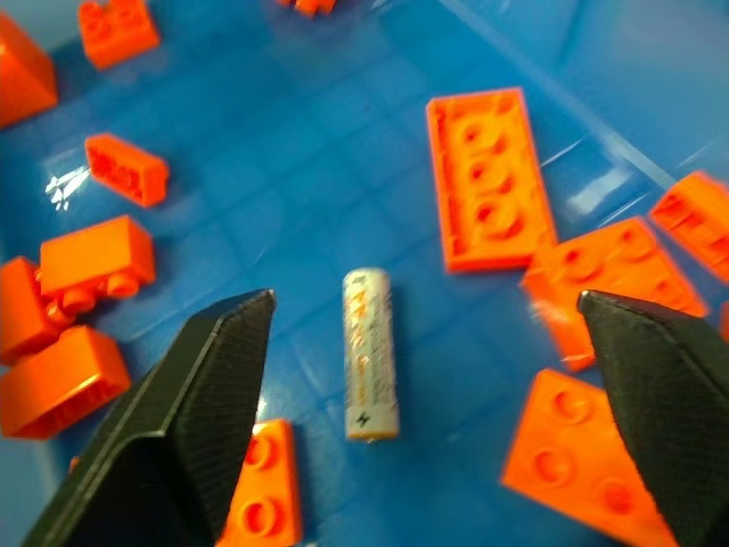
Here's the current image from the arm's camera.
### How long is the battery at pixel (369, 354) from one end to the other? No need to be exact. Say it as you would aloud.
Two inches.

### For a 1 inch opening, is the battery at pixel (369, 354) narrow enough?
Yep.

